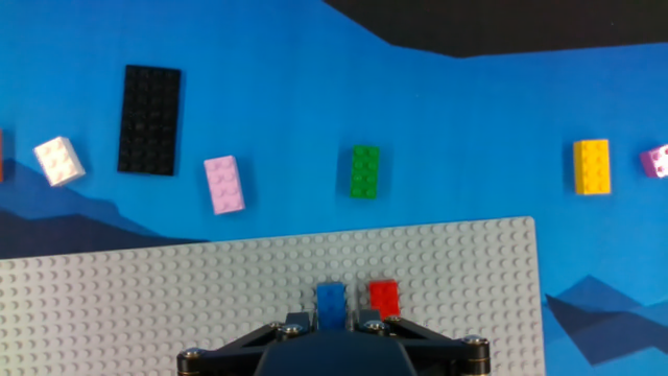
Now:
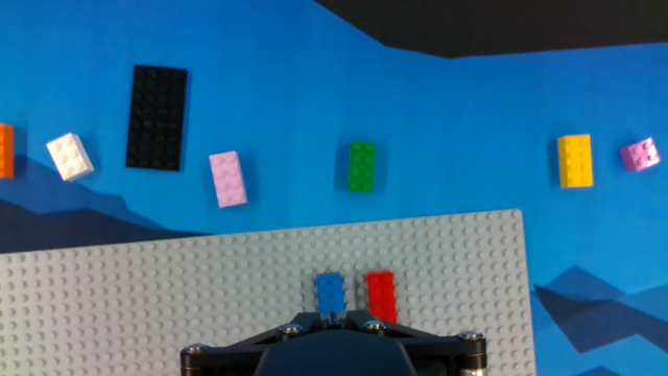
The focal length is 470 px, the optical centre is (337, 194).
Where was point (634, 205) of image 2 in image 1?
[652, 212]
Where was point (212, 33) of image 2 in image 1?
[207, 30]
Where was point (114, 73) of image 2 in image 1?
[105, 73]
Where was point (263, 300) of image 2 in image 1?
[261, 309]
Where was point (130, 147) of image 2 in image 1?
[123, 151]
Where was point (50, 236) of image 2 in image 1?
[41, 243]
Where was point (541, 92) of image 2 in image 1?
[555, 92]
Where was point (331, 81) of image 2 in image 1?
[333, 81]
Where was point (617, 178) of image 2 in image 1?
[636, 184]
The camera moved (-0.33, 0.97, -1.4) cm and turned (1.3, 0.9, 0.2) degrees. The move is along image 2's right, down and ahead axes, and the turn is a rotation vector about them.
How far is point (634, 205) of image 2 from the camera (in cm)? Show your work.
In image 1: (652, 212)
Lens distortion: small
With the camera's turn undone = (652, 212) rotated by (-1.3, -0.9, -0.2) degrees = (642, 221)
Disparity in y = 221 - 205 = 16 px
Pixels from centre = 221 - 194 = 27 px
Depth = (focal length * move down - pixels from centre * move ahead) / disparity = (470 * 0.97 - 27 * (-1.4)) / 16 = (455.9 - (-37.8)) / 16 = 493.7 / 16 = 30.9 cm
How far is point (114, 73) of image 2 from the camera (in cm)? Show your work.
In image 1: (105, 73)
Lens distortion: small
With the camera's turn undone = (105, 73) rotated by (-1.3, -0.9, -0.2) degrees = (97, 84)
Disparity in x = 97 - 114 = -17 px
Pixels from centre = 97 - 337 = -240 px
Depth = (focal length * move right - pixels from centre * move ahead) / disparity = (470 * (-0.33) - (-240) * (-1.4)) / (-17) = (-155.1 - 336) / (-17) = -491.1 / (-17) = 28.9 cm
